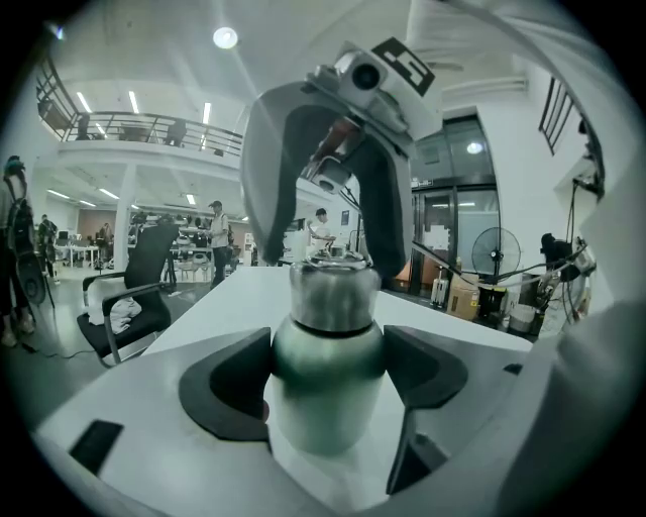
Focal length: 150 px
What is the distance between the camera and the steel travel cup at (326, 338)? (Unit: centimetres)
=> about 6.7 centimetres
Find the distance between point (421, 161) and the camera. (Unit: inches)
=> about 120.9 inches
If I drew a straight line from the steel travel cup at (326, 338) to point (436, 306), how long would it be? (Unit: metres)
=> about 3.306 metres
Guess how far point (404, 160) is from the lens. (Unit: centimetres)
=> about 9.0 centimetres
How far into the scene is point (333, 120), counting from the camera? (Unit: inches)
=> about 3.0 inches
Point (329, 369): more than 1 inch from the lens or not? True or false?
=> true
